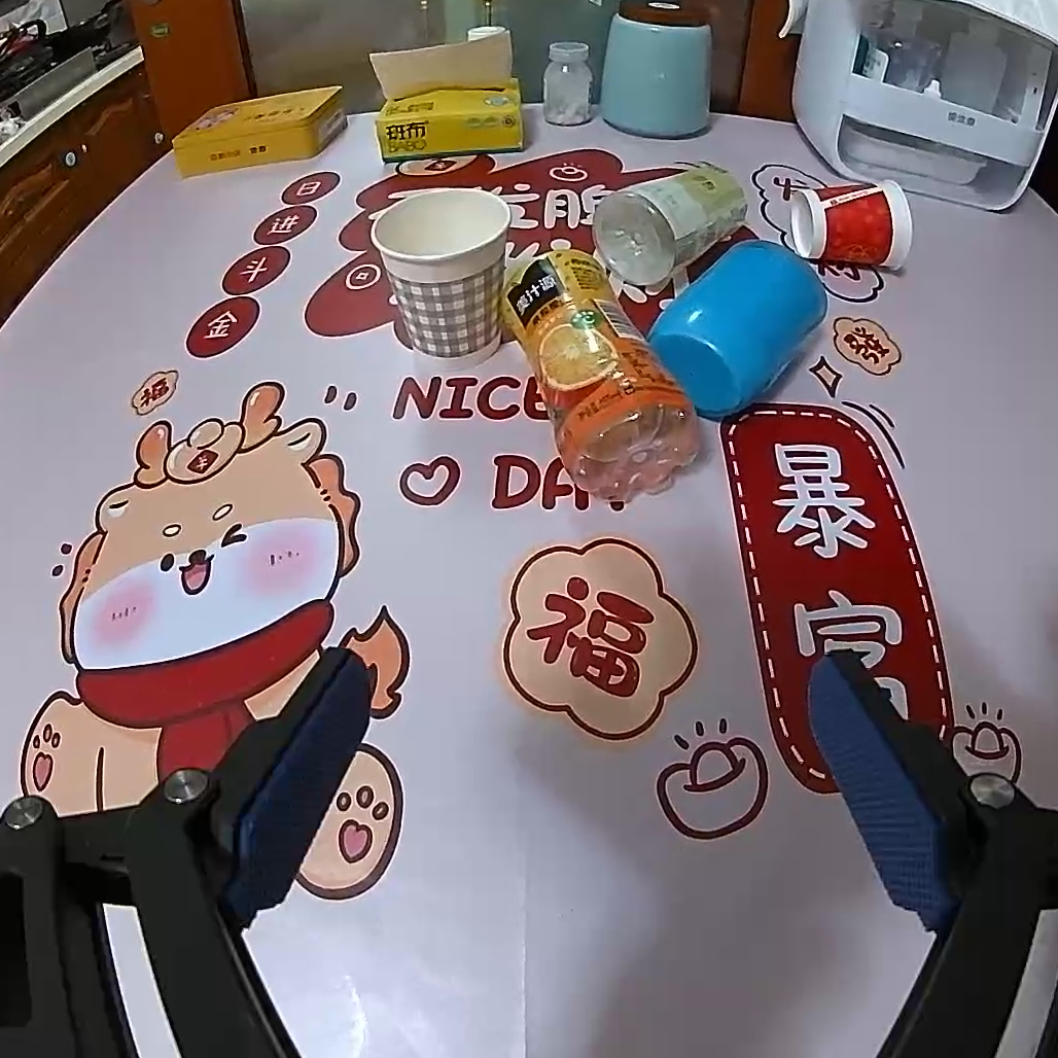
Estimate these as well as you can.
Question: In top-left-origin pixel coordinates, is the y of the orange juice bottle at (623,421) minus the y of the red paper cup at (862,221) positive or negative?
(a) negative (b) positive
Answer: (b) positive

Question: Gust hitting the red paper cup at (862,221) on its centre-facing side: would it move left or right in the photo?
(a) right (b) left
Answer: (a) right

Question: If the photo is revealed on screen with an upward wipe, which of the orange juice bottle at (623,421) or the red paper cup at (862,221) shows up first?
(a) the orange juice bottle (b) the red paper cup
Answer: (a) the orange juice bottle

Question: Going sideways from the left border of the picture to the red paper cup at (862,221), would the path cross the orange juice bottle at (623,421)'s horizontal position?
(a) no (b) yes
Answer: (b) yes

